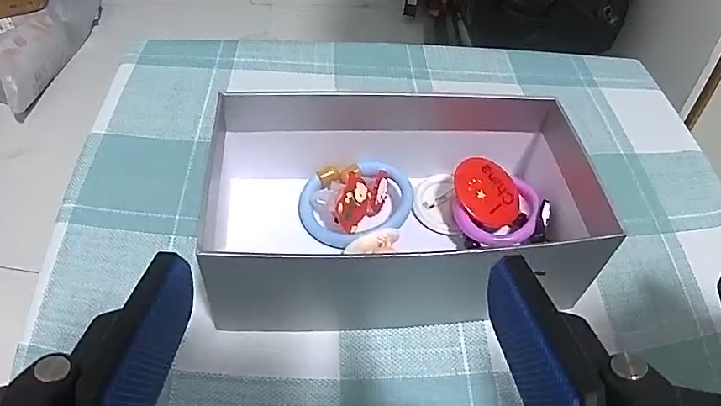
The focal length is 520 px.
Operator: Is there more horizontal room between the red badge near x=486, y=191 and the right edge of the photo than between it and the left edge?
Robot: no
Operator: If you covered the left half of this photo with your hand, would most of the red badge still be visible?
Robot: yes
